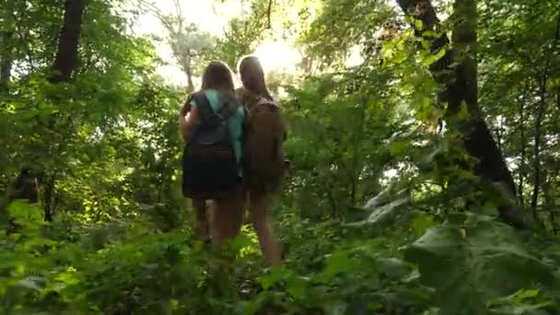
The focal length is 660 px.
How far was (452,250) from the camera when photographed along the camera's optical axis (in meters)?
1.70

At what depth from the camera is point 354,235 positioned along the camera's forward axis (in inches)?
108

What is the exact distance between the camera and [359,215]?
2.63m

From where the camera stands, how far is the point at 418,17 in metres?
6.51

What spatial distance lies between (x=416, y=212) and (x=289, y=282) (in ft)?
2.10

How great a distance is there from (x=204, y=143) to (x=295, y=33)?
7.69 metres

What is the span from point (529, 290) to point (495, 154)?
15.3 feet

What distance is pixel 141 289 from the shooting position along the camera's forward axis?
261 cm

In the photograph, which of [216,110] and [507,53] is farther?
[507,53]

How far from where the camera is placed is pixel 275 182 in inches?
186

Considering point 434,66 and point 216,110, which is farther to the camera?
point 434,66

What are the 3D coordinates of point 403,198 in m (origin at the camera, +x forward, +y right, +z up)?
(2.51, 0.47, -0.16)

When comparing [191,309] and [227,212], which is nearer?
[191,309]

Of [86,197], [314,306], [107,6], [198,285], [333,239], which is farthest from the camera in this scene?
[107,6]

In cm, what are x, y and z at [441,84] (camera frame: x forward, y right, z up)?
(383, 94, 43)

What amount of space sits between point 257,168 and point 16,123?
2363 mm

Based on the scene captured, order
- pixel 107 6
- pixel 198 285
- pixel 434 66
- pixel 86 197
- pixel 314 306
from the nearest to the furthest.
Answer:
pixel 314 306 → pixel 198 285 → pixel 434 66 → pixel 86 197 → pixel 107 6

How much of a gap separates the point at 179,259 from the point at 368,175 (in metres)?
3.38

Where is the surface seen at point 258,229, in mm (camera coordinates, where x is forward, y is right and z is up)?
(4660, -153, -512)

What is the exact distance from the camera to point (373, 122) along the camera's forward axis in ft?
21.0

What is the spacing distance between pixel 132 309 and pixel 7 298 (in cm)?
57

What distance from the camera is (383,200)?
2.69 meters

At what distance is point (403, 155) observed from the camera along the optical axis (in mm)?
3068
